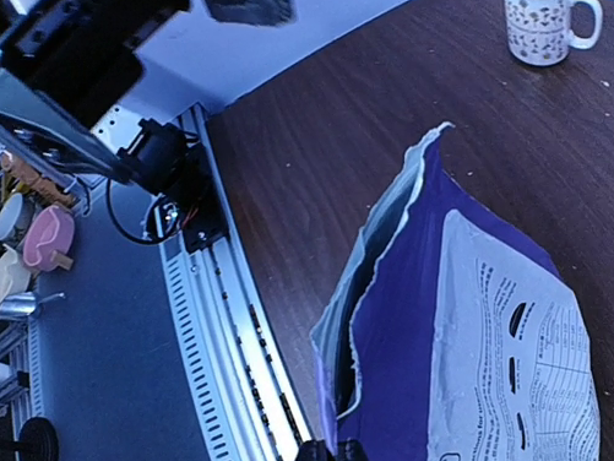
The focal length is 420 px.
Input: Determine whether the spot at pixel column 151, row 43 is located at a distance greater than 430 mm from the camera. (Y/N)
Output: Y
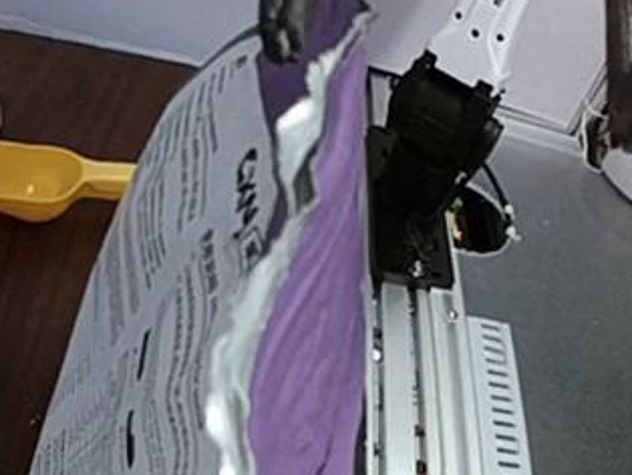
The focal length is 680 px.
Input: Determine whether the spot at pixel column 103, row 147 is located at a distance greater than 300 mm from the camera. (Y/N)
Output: Y
